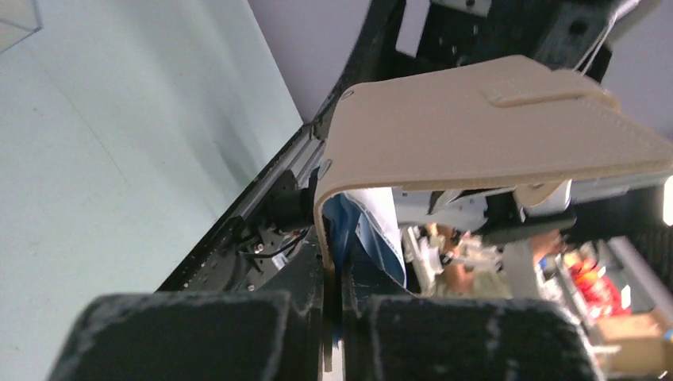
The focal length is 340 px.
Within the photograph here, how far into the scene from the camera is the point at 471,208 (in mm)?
492

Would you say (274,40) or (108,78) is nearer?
(108,78)

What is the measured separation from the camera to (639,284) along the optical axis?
3.719 metres

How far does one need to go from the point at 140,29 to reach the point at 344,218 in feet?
1.324

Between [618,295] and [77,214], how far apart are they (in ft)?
15.673

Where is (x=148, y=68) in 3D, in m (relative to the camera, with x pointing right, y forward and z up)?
(-0.217, 0.384, 0.139)

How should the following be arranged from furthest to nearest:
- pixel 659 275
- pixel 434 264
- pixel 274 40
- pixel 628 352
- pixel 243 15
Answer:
pixel 659 275 → pixel 628 352 → pixel 434 264 → pixel 274 40 → pixel 243 15

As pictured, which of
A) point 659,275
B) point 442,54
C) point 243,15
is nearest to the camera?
point 442,54

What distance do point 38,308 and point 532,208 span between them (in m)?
0.545

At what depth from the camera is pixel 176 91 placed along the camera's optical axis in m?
0.417

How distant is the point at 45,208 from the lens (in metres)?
0.264

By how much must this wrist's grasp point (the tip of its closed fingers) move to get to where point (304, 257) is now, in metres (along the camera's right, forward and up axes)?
(-0.009, -0.044, -0.001)

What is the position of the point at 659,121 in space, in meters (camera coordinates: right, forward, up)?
(0.598, 0.633, 0.131)

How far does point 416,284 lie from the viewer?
1.496 meters

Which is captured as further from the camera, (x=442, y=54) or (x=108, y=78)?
(x=108, y=78)

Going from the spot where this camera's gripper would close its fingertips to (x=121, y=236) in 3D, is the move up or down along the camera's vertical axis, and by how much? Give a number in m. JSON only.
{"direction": "down", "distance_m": 0.023}

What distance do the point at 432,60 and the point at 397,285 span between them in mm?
199

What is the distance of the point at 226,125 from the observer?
1.612 feet

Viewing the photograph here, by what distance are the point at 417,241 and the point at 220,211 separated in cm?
110.1

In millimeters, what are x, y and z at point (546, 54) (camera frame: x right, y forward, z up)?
(105, 172, 69)

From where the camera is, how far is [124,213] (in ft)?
1.056

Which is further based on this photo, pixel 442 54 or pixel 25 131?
pixel 25 131

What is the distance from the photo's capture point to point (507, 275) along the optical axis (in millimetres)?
1038

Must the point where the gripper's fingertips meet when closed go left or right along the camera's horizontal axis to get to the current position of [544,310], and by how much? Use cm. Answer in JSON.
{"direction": "right", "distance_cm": 2.2}

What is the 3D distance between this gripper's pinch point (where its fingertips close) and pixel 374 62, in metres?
0.135

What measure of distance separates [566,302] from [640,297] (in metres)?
0.742

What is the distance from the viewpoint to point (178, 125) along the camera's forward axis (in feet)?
1.337
